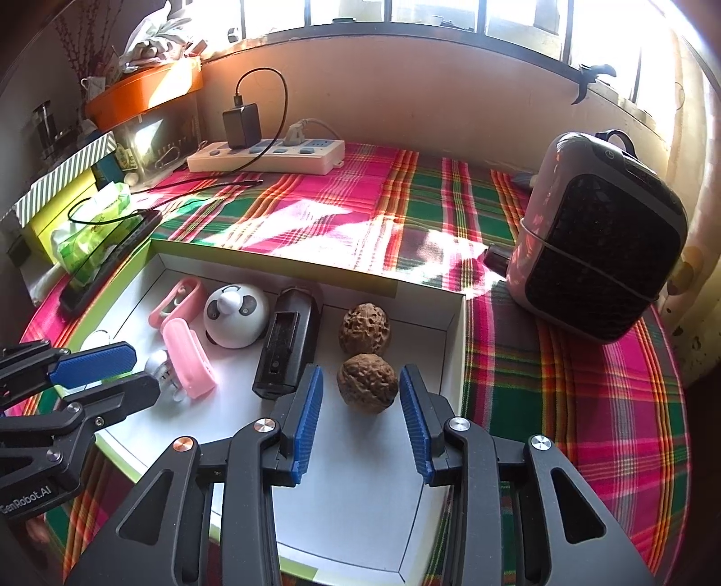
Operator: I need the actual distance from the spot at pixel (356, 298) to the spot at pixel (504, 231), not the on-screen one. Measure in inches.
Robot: 7.4
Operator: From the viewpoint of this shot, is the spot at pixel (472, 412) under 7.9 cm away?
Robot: no
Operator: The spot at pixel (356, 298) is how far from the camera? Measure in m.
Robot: 0.164
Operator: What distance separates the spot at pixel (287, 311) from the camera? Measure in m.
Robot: 0.147
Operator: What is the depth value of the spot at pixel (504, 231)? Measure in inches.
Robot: 9.8
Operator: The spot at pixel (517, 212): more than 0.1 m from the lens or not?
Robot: yes
